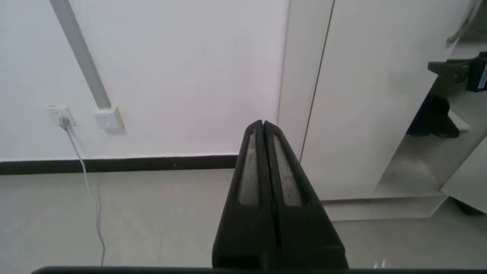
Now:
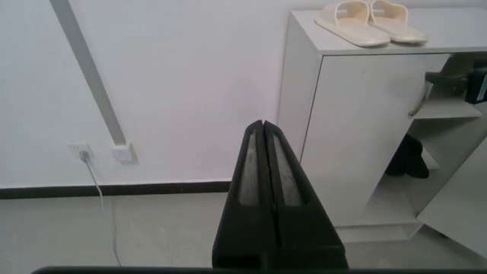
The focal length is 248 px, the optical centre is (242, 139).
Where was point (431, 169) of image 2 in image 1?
[461, 129]
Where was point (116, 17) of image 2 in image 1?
out of view
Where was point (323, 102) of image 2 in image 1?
[342, 18]
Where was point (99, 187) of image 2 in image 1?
[83, 161]
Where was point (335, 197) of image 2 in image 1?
[350, 160]
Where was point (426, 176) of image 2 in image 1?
[456, 135]
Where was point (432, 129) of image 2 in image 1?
[459, 85]
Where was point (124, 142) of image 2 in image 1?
[109, 106]
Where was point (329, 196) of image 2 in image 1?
[343, 159]
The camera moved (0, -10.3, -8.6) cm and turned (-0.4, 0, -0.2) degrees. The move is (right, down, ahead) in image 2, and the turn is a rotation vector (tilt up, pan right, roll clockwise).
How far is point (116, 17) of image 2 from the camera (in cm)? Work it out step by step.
Match in image 1: out of view, so can't triangulate
Depth by eye ≈ 53.4 cm
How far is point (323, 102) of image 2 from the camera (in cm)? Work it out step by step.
Match in image 1: (342, 18)
Lens distortion: small
Without the rotation = (342, 18) rotated by (0.4, 0, 0.2) degrees = (343, 16)
Shift in y = 16 − 102 = -86 px
Pixels from centre = 16 − 139 = -123 px
Depth = (focal length × move down − pixels from centre × move ahead) ÷ shift = (248 × (-10.3) − (-123) × (-8.6)) ÷ (-86) = (-2554.4 − 1057.8) ÷ (-86) = -3612.2 ÷ (-86) = 42.0 cm
